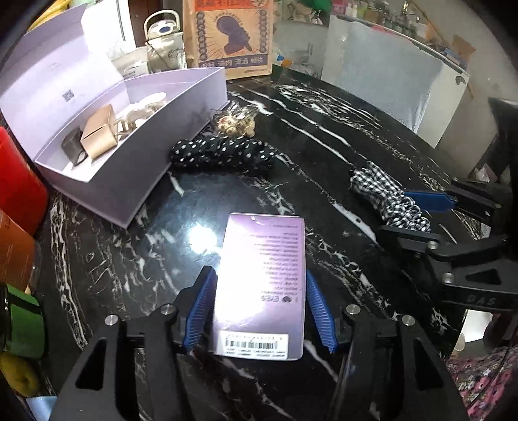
To head to the polka-dot scrunchie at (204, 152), should the lavender gift box at (259, 304) move down or up in the image?
Options: up | down
up
Is the lavender gift box at (259, 304) under 2 centimeters wide?
Options: Yes | No
No
quick depth q: does the lavender gift box at (259, 304) need to go farther from the cam or closer to the cam to get to the polka-dot scrunchie?
Options: farther | closer
farther
